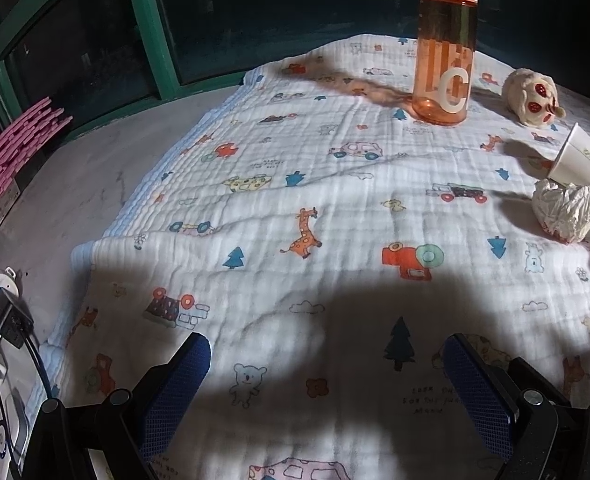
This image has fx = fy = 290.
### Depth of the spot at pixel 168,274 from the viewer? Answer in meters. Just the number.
0.210

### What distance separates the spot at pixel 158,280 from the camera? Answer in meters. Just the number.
0.209

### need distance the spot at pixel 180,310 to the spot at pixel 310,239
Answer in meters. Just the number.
0.107

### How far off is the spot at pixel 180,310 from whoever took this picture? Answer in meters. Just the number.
0.187

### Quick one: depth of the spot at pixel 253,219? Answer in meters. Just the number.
0.230

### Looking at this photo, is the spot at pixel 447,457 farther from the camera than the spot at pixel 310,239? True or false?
False.

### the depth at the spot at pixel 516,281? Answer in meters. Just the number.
0.154

